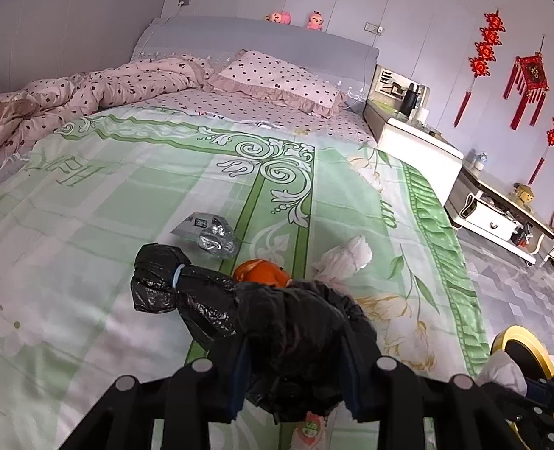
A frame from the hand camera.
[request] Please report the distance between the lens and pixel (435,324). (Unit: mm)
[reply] Approx. 259 millimetres
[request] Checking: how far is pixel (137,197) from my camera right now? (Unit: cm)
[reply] Approx. 36.3 centimetres
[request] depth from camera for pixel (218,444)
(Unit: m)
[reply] Approx. 0.136 metres
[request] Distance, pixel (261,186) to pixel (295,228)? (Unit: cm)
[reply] Approx. 11.3 centimetres
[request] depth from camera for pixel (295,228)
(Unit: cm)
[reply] Approx. 37.4 centimetres
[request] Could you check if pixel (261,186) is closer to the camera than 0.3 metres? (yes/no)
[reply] No
